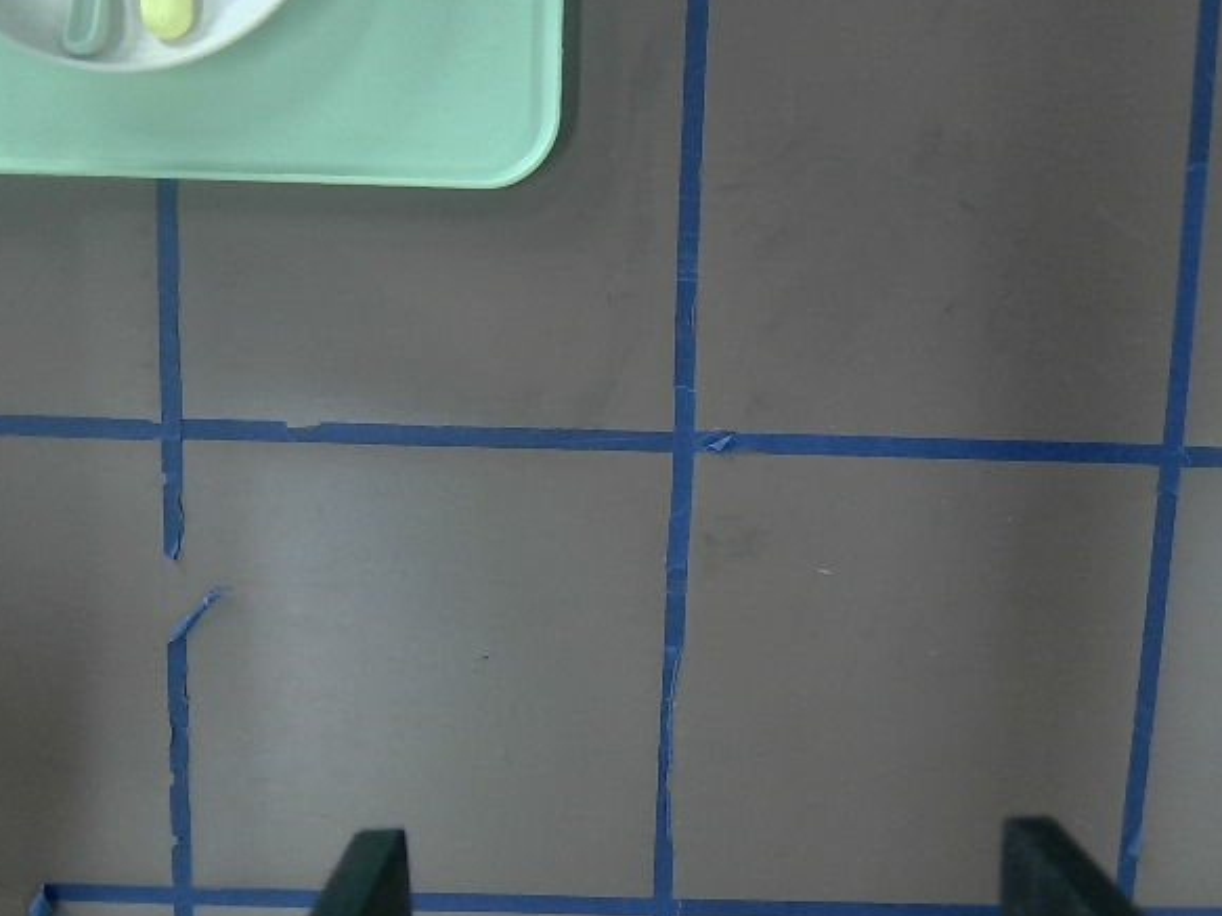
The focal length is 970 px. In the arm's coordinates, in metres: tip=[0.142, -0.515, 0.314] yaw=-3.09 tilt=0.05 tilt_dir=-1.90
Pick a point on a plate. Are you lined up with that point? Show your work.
Plate: pixel (135, 42)
Going straight down, the gripper lands at: (646, 575)
Gap right in the image ≈ -0.225 m
Gap up in the image ≈ 0.249 m
Image right, in the arm's axes = (cos(yaw), sin(yaw)) = (cos(-3.09), sin(-3.09)) = (-0.999, -0.052)
Image up, in the arm's axes = (-sin(yaw), cos(yaw)) = (0.052, -0.999)
Move = gap right · image right + gap up · image up = -0.225 · (-0.999, -0.052) + 0.249 · (0.052, -0.999) = (0.238, -0.237) m
Goal = tip + move = (0.142, -0.515) + (0.238, -0.237) = (0.380, -0.752) m
Distance to move = √(0.238² + (-0.237)²) = 0.336 m
Lined up (within 0.02 m)? 0.336 ≥ 0.02, so no
